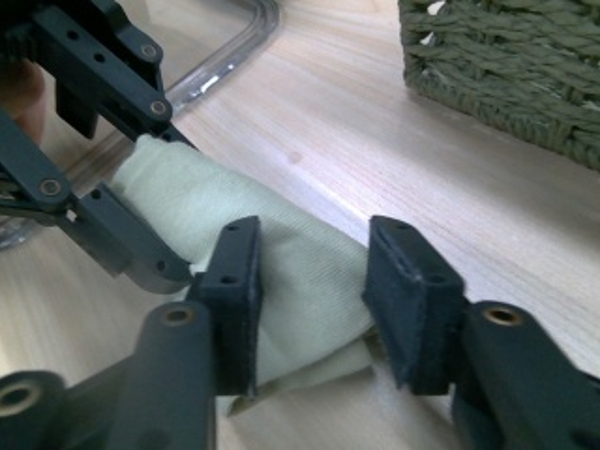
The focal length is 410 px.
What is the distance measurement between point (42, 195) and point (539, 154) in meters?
0.147

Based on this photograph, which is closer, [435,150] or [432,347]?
[432,347]

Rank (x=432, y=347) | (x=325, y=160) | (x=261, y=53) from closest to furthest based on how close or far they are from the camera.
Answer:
(x=432, y=347) < (x=325, y=160) < (x=261, y=53)

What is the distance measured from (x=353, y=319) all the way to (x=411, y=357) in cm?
2.0

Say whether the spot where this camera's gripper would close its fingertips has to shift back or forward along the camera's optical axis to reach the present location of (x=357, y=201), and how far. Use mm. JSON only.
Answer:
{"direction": "forward", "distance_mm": 30}

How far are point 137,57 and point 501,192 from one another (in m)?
0.127

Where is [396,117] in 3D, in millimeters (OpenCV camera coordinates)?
(37, -41, 157)

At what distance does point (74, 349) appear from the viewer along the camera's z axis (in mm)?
143

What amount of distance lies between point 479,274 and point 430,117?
6.4cm

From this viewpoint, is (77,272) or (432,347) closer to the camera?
(432,347)

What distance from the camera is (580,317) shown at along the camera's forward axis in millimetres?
105

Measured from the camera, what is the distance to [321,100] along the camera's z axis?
17.5 cm

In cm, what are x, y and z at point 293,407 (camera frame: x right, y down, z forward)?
(-0.2, 5.1, 11.2)

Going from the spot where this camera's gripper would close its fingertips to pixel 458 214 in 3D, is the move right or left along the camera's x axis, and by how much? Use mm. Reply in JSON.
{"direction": "right", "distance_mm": 46}

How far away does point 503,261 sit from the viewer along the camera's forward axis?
118 millimetres

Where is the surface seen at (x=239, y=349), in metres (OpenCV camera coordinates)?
(-0.011, 0.022, 0.071)

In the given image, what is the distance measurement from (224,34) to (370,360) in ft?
0.647

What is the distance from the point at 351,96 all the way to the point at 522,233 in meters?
0.087

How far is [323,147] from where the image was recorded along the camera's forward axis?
0.525ft

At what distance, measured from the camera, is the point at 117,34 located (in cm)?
13.4

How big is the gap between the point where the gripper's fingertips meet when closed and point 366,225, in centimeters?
3.1

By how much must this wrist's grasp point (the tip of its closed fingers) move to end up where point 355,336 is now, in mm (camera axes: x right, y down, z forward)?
(10, 17, -20)

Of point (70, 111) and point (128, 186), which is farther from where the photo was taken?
point (70, 111)

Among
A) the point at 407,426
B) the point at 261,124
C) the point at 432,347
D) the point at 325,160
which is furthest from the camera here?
the point at 261,124

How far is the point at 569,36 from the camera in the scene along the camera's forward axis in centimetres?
10.3

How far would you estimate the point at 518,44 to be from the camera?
0.115m

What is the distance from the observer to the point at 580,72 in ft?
0.349
